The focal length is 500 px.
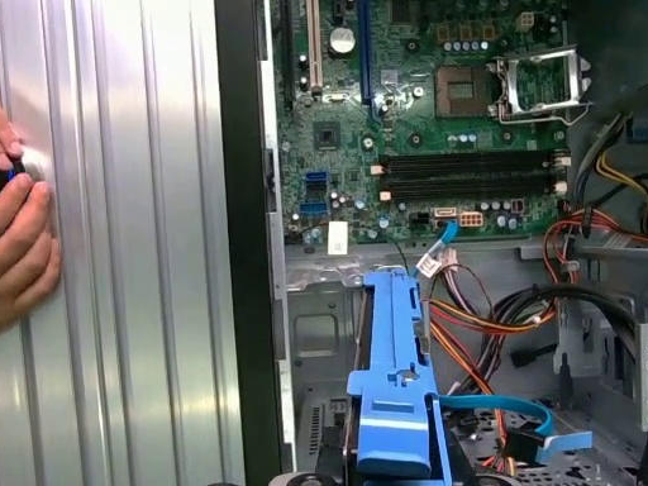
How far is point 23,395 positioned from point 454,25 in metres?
0.47

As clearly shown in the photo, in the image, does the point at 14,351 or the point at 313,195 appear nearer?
the point at 313,195

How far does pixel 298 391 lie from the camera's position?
42.0cm

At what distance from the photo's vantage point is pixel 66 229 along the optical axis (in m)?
0.43

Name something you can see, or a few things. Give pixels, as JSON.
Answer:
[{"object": "blue rail", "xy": [394, 368]}]

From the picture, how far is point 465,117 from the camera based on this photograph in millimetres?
401

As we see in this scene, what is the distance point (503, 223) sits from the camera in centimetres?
39.6

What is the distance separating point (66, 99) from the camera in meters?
0.42

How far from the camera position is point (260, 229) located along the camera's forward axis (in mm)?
252

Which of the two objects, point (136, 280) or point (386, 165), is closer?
point (386, 165)

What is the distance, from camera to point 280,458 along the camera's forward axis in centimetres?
25.4

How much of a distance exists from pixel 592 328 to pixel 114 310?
1.260 ft

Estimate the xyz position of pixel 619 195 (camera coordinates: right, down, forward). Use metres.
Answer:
(0.251, -0.041, 0.411)

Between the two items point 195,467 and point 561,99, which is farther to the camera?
point 195,467

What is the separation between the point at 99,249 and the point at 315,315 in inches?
7.46

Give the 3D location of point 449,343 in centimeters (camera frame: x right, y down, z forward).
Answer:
(9.1, 7.3, 35.5)

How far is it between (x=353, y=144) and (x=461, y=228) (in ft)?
0.36

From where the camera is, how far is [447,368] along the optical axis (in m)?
0.39
